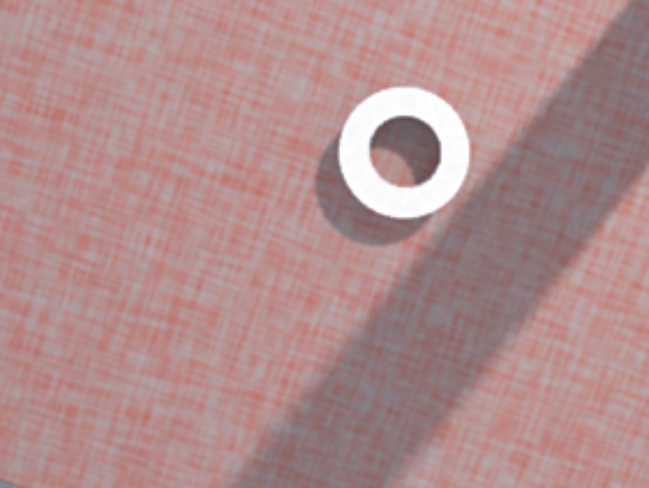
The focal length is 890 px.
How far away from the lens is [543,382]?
0.400m

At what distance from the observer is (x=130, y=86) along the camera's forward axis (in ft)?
1.320

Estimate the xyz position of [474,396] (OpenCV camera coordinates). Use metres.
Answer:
(0.069, 0.070, 0.404)

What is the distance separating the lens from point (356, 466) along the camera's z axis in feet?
1.361

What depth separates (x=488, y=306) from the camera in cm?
39.8

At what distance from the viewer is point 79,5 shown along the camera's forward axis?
400mm

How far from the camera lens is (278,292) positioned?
0.408m

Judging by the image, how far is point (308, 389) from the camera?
1.353 feet

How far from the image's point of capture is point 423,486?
16.25 inches

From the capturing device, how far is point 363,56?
38.9 centimetres

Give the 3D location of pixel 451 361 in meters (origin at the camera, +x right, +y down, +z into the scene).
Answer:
(0.058, 0.054, 0.403)
